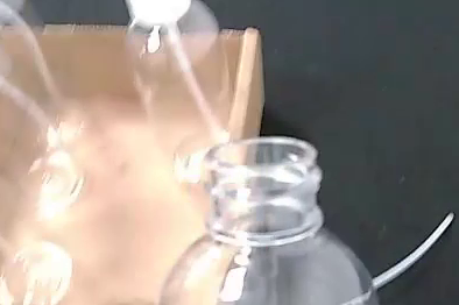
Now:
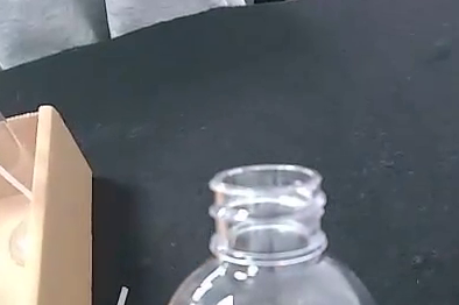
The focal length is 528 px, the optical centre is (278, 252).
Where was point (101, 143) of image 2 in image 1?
[277, 80]
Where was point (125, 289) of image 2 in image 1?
hidden
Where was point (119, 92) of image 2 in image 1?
[304, 28]
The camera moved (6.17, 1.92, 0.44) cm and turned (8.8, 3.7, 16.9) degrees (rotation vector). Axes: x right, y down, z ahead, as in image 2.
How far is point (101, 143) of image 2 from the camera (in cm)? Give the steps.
Same point in image 1: (277, 80)
Lens distortion: small
Corrected for the turn = (277, 80) rotated by (-8.8, -3.7, -16.9) degrees = (207, 177)
Parallax in x = 207 - 101 = 106 px
Pixels from centre = 207 - 278 = -71 px
Depth = (focal length * move right - pixels from centre * move ahead) / parallax = (528 * 6.17 - (-71) * 0.44) / 106 = (3257.76 - (-31.24)) / 106 = 3289 / 106 = 31.0 cm
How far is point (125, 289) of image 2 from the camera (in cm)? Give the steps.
Same point in image 1: hidden, so can't triangulate
Depth by eye ~ 25.7 cm
